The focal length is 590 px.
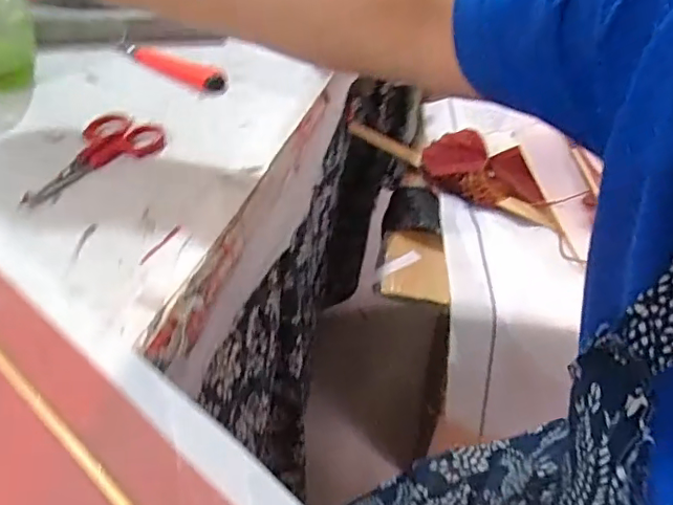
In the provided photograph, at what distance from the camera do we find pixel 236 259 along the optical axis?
16.24 inches

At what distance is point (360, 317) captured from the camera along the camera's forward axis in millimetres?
1348

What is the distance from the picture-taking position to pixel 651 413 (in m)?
0.25

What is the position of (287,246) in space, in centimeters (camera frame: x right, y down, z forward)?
(-4.4, -0.5, 52.8)

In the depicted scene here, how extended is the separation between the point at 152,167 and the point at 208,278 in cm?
12.1

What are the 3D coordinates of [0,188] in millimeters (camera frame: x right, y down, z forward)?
(-246, -47, 423)

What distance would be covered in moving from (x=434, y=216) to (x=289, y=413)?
30.1cm

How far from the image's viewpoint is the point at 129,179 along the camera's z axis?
0.43m

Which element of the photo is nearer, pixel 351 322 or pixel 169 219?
pixel 169 219

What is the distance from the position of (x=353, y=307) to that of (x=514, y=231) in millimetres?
641

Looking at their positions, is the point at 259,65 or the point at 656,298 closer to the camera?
the point at 656,298

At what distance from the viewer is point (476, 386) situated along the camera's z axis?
0.66 meters

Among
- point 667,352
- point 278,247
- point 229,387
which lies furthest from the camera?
point 278,247

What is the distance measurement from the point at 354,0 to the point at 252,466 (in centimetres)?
27.5

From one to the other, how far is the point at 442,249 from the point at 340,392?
706 millimetres

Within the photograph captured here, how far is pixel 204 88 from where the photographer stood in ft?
1.76

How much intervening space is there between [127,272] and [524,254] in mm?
497

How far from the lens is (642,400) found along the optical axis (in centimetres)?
25.5

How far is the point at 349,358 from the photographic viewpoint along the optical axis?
1344 mm

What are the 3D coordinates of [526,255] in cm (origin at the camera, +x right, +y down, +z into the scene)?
(22.7, 0.3, 70.3)

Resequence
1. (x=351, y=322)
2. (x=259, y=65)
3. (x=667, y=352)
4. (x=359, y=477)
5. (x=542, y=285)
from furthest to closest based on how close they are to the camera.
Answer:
(x=351, y=322), (x=359, y=477), (x=542, y=285), (x=259, y=65), (x=667, y=352)

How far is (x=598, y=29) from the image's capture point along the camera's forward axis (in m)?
0.27

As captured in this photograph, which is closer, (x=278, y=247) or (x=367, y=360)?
(x=278, y=247)
